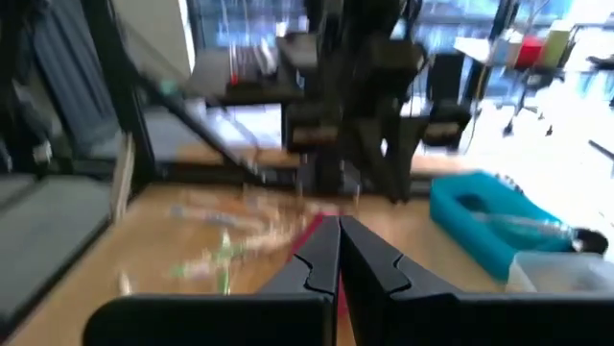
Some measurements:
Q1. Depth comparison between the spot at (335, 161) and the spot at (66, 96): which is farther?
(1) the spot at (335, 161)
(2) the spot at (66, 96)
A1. (2)

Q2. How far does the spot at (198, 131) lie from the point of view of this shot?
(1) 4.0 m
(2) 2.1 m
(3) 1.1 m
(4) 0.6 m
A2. (4)

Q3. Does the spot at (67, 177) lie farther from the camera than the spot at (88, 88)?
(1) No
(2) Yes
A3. (1)

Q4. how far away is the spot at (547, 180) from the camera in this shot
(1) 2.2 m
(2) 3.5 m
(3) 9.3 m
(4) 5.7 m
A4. (1)

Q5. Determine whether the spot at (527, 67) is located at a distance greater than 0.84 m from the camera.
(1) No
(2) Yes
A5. (2)

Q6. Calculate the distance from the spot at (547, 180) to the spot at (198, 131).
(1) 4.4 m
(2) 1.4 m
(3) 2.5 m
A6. (3)

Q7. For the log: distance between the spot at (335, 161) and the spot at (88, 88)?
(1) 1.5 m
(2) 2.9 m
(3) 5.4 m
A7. (2)

